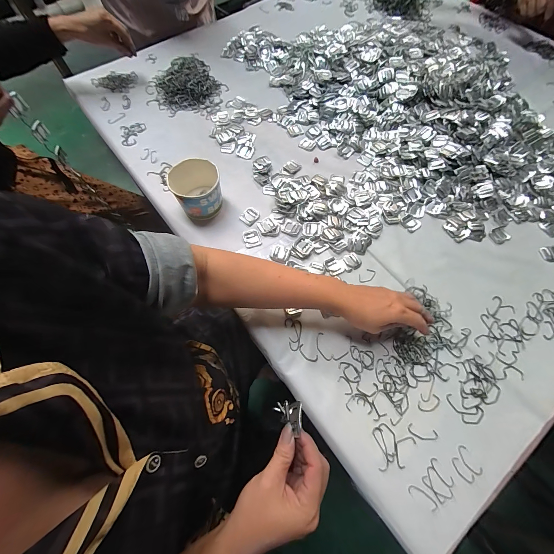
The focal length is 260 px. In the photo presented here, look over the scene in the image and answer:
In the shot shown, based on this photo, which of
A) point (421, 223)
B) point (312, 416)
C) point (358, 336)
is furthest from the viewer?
point (421, 223)

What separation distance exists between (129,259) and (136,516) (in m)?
0.211

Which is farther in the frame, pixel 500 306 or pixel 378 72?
pixel 378 72

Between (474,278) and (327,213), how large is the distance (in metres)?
0.289

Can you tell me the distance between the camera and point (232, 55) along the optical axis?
0.745 metres

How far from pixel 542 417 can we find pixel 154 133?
0.888 meters

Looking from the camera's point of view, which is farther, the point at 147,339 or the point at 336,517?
the point at 336,517

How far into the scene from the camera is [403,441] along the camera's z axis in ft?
1.217

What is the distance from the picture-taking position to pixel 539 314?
1.467 ft

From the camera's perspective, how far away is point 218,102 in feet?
2.180

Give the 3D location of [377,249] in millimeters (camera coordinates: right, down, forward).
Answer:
(188, -51, 496)

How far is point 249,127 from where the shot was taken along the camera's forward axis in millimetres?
628

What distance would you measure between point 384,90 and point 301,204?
0.372 m

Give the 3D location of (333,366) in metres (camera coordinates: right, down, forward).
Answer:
(0.088, 0.140, 0.412)

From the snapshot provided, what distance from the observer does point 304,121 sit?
2.091 feet

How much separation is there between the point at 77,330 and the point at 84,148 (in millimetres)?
2094

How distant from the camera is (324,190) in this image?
0.544 m

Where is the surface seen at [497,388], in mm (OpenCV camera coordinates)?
(332, 167, 397)

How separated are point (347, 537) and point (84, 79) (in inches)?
66.29

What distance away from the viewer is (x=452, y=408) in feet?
1.276

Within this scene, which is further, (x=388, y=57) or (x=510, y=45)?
(x=510, y=45)

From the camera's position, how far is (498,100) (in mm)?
585

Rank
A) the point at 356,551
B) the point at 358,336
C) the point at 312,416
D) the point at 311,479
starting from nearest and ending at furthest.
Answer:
the point at 311,479, the point at 312,416, the point at 358,336, the point at 356,551
